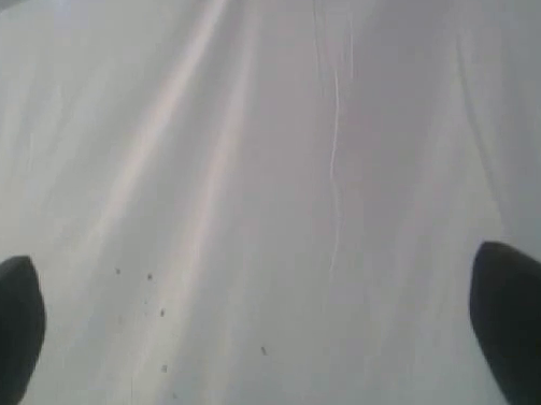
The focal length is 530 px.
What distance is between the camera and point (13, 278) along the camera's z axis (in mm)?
107

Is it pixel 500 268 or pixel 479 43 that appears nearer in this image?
pixel 500 268

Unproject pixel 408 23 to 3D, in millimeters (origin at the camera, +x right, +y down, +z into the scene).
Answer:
(110, -144, 423)

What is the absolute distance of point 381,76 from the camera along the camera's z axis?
42.2 centimetres

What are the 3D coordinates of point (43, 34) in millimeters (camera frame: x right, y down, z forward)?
(-249, -184, 560)

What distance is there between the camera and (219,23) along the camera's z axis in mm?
483

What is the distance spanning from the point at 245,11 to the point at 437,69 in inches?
7.11

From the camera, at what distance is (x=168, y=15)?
0.506 meters

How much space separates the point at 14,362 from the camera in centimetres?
10.9

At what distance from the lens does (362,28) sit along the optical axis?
43.5 cm

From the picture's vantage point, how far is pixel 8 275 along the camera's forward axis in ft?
0.348

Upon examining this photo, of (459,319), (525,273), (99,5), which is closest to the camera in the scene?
(525,273)

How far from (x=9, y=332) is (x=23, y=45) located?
21.75 inches

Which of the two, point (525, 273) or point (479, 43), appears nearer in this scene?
point (525, 273)

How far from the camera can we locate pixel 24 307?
0.366 ft

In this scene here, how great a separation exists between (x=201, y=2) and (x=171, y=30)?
1.56 inches

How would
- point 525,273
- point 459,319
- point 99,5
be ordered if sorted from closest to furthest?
1. point 525,273
2. point 459,319
3. point 99,5

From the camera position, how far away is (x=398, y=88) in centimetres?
41.5

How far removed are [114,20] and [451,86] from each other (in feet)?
1.106

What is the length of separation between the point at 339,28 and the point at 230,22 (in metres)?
0.104

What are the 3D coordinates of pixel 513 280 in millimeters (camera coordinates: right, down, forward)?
(46, 15, 106)

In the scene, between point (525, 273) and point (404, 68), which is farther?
point (404, 68)

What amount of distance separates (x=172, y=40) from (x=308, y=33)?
13.7cm
